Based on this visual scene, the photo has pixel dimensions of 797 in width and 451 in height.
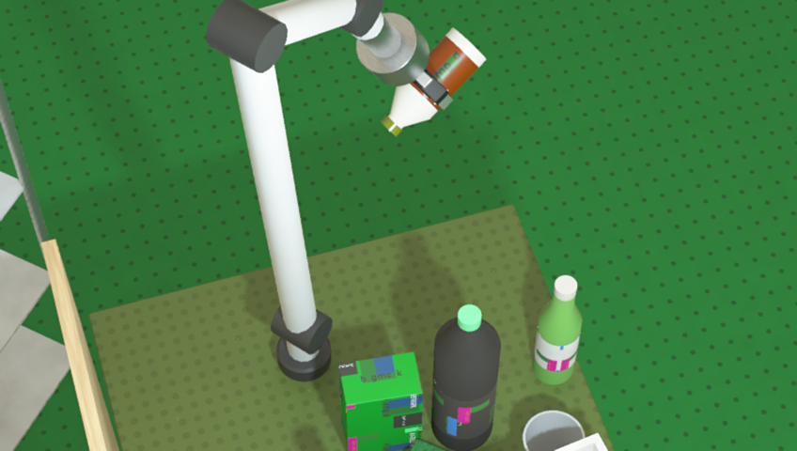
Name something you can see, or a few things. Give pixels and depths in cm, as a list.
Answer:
- box (381, 403): 235.9 cm

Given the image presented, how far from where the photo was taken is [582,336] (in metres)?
3.39

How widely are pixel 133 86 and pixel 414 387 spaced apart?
1.55 metres

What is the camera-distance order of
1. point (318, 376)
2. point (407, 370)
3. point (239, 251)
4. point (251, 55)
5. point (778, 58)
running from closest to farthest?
point (251, 55), point (407, 370), point (318, 376), point (239, 251), point (778, 58)

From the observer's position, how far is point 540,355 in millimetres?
2496

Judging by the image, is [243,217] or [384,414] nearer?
[384,414]

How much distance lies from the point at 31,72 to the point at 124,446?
4.740 feet

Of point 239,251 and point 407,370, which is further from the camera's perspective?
point 239,251

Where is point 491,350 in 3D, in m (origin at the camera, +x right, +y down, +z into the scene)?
(0.121, 0.163, 2.294)

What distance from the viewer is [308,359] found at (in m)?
2.52

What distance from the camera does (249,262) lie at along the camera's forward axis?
3.48 m

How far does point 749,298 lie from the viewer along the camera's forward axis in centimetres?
343.3

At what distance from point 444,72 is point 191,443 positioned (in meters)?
0.63

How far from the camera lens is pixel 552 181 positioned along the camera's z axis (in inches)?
141.00

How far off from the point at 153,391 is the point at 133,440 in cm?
8.1

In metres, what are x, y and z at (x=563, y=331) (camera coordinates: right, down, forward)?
(0.227, 0.146, 2.424)

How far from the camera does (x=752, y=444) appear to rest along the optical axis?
10.705 ft

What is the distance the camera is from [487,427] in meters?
2.46
